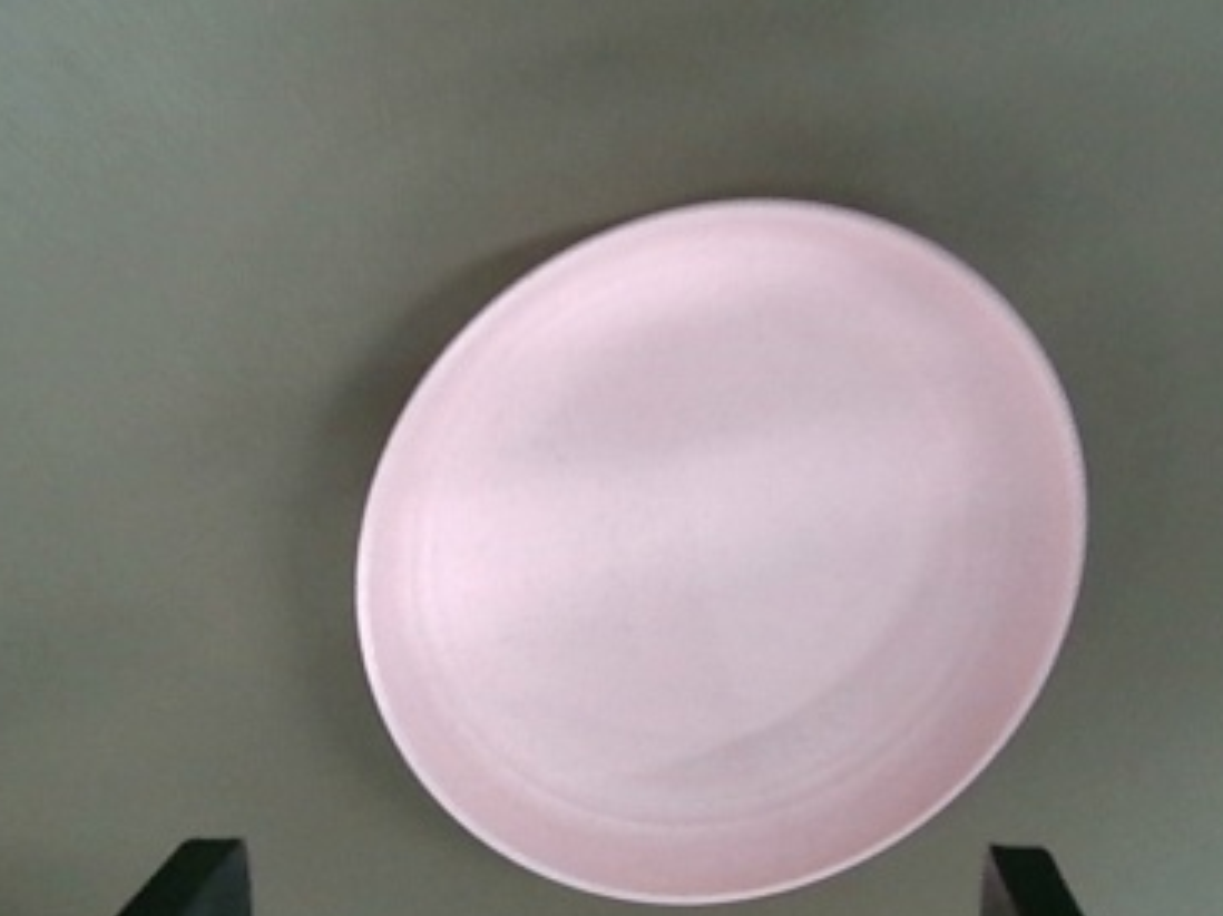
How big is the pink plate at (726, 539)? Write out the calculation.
True size ≈ 19.7 cm
Opposite edges: (359, 551), (1080, 551)
Size in pixels = 1080 − 359 = 721 px
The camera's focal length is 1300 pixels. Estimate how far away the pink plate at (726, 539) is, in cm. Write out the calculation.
Depth = focal length × true size / size in pixels = 1300 × 19.7 / 721 = 35.5 cm
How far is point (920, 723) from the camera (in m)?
0.386
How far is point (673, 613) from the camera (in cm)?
36.8
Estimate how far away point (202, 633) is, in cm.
34.6
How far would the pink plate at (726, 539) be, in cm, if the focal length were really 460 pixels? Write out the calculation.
Depth = focal length × true size / size in pixels = 460 × 19.7 / 721 = 12.6 cm
